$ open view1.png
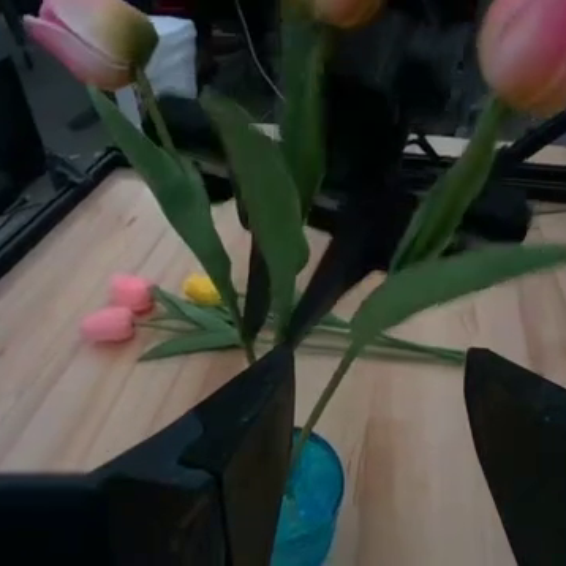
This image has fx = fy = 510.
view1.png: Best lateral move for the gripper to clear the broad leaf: left.
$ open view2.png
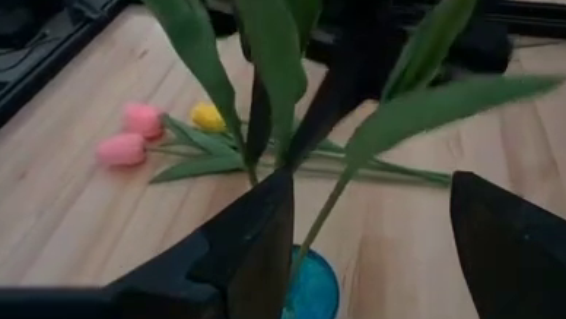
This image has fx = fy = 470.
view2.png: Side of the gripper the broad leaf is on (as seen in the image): right
